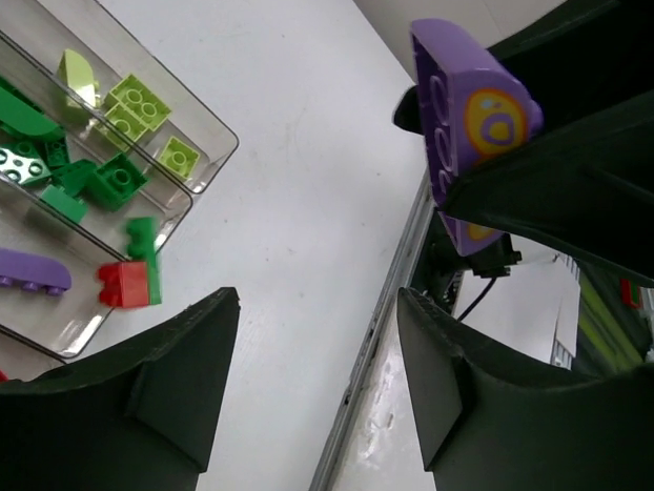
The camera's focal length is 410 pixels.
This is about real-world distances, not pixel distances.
how far the point at (200, 251) from the point at (415, 107)
Use a full sentence. The vector from the point at (200, 251) to the point at (415, 107) has a length of 13.0 in.
How far into the scene is the point at (559, 304), counting from the camera? Use a full sentence. The point at (559, 304) is at a depth of 39.8 in.
Is the point at (149, 45) nearer the camera than the point at (203, 421) is? No
From where the camera sits, does the point at (415, 107) lie nearer than the point at (200, 251)? Yes
